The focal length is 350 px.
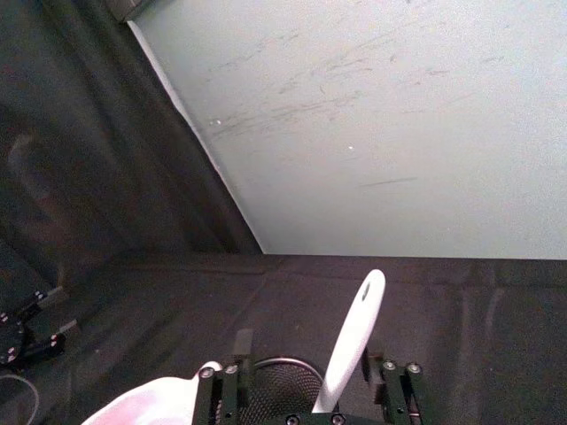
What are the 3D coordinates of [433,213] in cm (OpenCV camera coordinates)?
(31.0, 0.2, 71.6)

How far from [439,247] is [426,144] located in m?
0.248

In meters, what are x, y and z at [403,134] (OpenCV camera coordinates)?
(0.223, -0.146, 0.645)

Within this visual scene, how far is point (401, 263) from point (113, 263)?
648mm

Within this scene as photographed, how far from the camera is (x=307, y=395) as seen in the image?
227 mm

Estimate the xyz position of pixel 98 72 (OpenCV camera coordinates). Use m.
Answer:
(-0.419, -0.321, 0.787)

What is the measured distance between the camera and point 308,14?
59.8 cm

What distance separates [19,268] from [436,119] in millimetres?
890

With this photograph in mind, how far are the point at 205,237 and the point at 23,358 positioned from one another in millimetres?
642

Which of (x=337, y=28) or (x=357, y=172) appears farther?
(x=357, y=172)

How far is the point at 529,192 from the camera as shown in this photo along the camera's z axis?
0.592 metres

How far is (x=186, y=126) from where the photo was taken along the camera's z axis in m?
0.901

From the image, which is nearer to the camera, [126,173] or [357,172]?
[357,172]

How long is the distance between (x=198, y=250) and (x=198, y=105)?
404mm

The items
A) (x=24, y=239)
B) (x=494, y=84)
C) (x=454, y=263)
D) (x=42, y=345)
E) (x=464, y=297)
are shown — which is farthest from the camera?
(x=24, y=239)

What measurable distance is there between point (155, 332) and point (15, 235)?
46.3cm

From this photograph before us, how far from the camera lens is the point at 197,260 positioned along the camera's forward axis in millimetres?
626

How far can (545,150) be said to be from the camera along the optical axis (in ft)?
1.775

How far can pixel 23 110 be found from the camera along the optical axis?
0.722 m

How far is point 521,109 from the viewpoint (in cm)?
52.3

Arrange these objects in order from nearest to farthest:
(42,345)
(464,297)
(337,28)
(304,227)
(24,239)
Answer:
1. (464,297)
2. (42,345)
3. (337,28)
4. (24,239)
5. (304,227)

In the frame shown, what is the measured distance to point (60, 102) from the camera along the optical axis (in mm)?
758
